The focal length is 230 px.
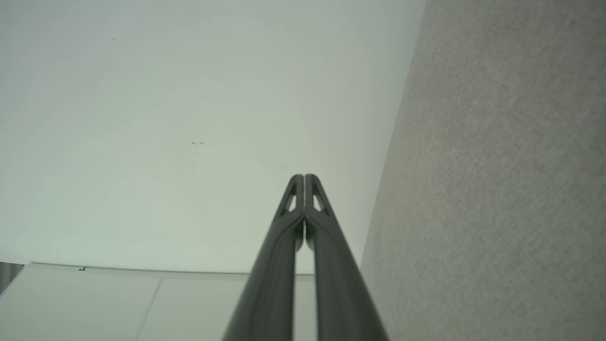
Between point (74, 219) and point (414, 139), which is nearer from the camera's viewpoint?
point (414, 139)

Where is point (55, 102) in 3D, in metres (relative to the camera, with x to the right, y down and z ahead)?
(-0.655, -0.172, 0.577)

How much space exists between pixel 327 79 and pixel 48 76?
0.70 m

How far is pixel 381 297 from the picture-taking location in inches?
14.55

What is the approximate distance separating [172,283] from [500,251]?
3.479 feet

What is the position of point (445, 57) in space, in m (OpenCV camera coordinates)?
(0.133, -0.102, 0.208)

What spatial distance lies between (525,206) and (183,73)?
2.128 feet

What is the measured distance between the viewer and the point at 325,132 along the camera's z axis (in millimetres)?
638

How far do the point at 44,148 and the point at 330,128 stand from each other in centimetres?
86.4

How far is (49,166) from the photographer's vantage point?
681 millimetres

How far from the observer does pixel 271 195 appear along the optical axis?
2.532ft

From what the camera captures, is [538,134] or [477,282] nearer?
[538,134]

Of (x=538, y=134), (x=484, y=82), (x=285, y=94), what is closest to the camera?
(x=538, y=134)

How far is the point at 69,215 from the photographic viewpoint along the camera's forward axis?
810 millimetres

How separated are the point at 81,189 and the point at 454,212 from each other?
41.57 inches

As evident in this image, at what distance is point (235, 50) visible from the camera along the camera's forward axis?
20.69 inches

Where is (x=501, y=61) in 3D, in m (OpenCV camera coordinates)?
(0.135, -0.072, 0.150)

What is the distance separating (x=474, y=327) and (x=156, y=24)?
0.71 m

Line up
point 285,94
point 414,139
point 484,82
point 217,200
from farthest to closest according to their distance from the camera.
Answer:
point 217,200, point 285,94, point 414,139, point 484,82

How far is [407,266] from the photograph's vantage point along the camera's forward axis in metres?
0.28

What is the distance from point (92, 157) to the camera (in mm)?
687

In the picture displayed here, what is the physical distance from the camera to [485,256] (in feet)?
0.54

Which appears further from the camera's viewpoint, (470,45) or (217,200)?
(217,200)
